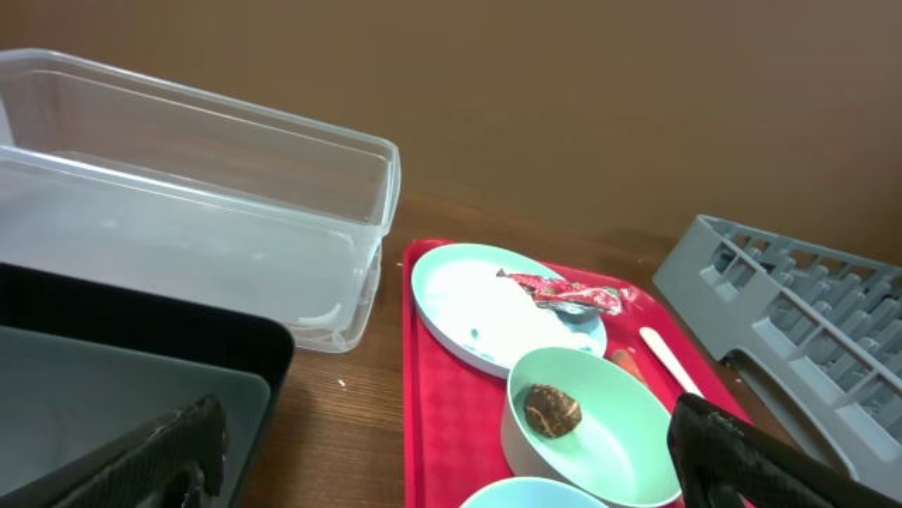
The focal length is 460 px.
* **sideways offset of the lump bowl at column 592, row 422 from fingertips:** 0.10 meters to the right.
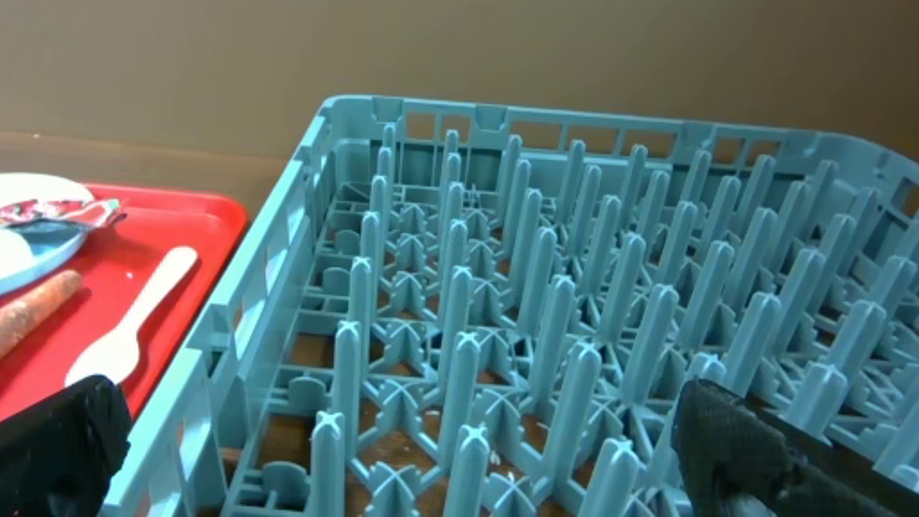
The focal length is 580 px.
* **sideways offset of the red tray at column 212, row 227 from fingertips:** 0.16 meters to the left.
